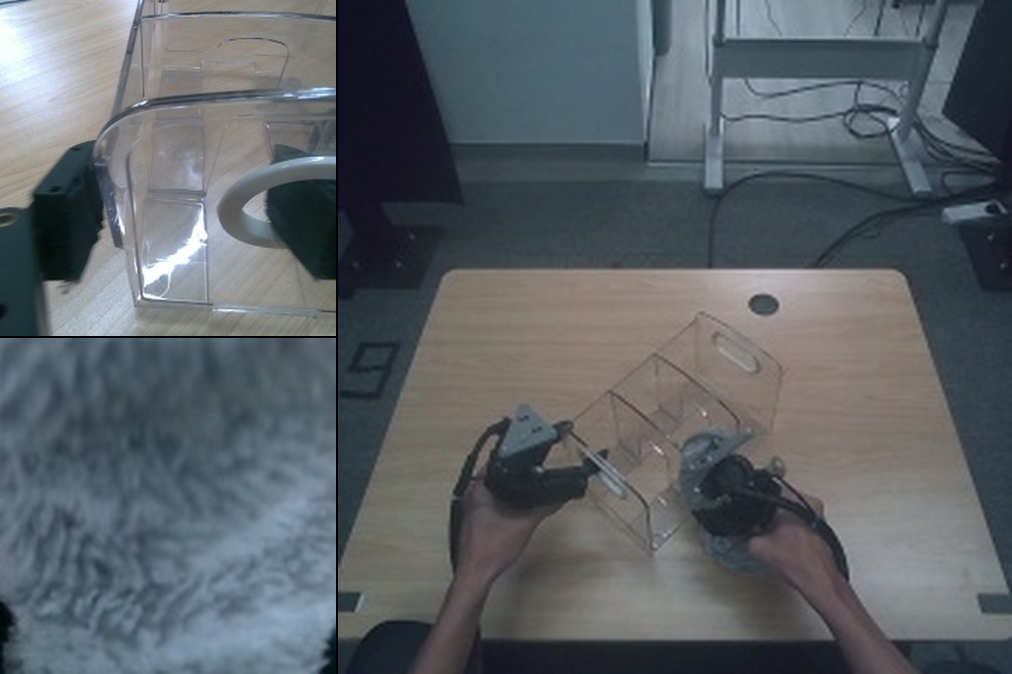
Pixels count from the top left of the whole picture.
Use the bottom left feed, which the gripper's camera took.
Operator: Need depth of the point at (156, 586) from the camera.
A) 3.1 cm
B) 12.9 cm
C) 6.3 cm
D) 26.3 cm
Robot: C
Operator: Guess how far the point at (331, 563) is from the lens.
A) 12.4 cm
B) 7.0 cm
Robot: B
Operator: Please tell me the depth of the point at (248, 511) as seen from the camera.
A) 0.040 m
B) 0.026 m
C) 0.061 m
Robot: C
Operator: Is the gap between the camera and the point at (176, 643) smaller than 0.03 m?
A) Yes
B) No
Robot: B
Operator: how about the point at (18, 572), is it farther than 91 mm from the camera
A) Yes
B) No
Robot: B
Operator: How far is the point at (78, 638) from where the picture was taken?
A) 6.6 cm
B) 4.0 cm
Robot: A
